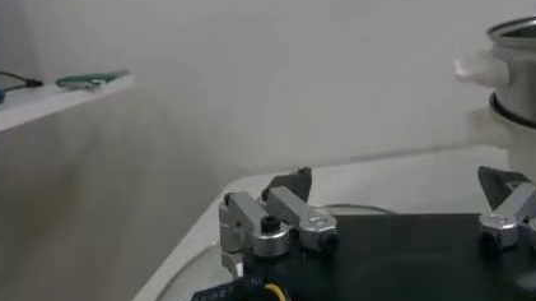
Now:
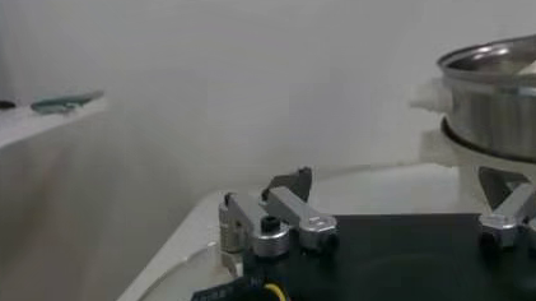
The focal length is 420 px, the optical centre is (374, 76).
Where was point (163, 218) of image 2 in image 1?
[191, 201]
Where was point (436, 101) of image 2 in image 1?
[489, 74]
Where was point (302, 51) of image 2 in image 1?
[332, 29]
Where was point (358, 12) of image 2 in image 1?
out of view
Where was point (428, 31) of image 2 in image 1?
[466, 6]
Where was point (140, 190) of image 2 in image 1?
[168, 172]
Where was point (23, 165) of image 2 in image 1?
[53, 145]
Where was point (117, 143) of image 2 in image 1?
[144, 124]
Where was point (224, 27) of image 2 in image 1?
[251, 3]
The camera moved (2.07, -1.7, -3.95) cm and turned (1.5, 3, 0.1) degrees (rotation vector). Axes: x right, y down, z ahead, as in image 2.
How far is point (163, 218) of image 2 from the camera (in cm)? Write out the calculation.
In image 1: (191, 201)
Lens distortion: small
With the camera's turn undone = (191, 201) rotated by (-1.5, -3, -0.1) degrees = (163, 217)
Shift in y = 217 − 218 = -1 px, too small to triangulate
Depth ≈ 77.4 cm
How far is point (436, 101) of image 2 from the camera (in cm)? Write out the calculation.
In image 1: (489, 74)
Lens distortion: small
With the camera's turn undone = (489, 74) rotated by (-1.5, -3, -0.1) degrees = (466, 85)
Shift in x = 466 − 436 = 30 px
Pixels from centre = 466 − 374 = 92 px
Depth = (focal length × move right − pixels from centre × move ahead) ÷ shift = (420 × 2.07 − 92 × (-3.95)) ÷ 30 = (869.4 − (-363.4)) ÷ 30 = 1232.8 ÷ 30 = 41.1 cm
